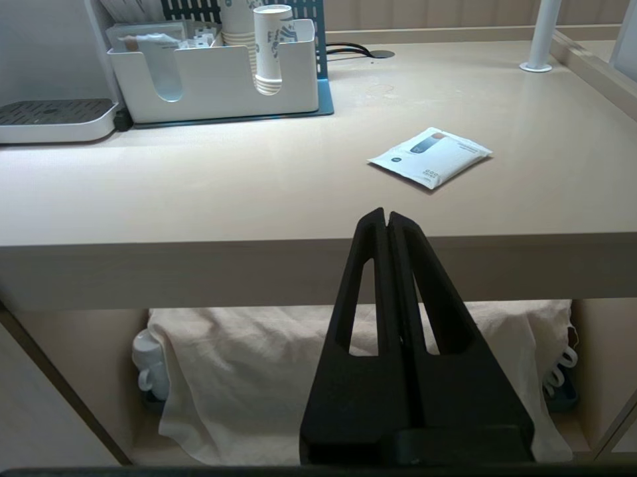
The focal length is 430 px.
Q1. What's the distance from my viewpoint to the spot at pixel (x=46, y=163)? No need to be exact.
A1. 23 in

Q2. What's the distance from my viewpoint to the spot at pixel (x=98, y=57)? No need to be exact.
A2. 25 in

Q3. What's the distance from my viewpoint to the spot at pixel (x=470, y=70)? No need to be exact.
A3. 31 in

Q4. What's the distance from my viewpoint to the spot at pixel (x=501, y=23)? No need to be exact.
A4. 36 in

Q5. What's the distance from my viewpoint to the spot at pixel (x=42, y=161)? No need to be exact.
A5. 23 in

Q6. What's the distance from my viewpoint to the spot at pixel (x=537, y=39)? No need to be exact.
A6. 29 in

